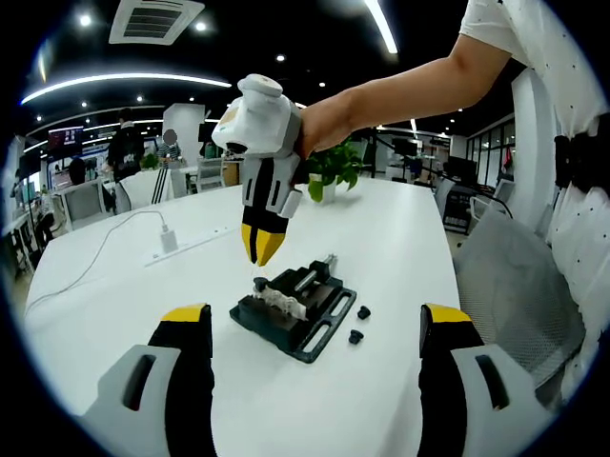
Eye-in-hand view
Quick one: pixel (361,238) nearer the lens than pixel (445,203)?
Yes
Quick one: pixel (281,368) nearer the lens than pixel (405,298)?
Yes
Quick one: pixel (403,231) nearer the lens than pixel (275,191)?
No
At what distance from the camera does pixel (265,348) appear? Answer in centimeters. A rough figure will do.
20
What is the distance between pixel (281,368) and pixel (275,191), measured point to point? Answer in centimeters. A rough figure will do.
20
how far away is pixel (445,203) from pixel (405,298)
Answer in centimeters. A rough figure will do.
280
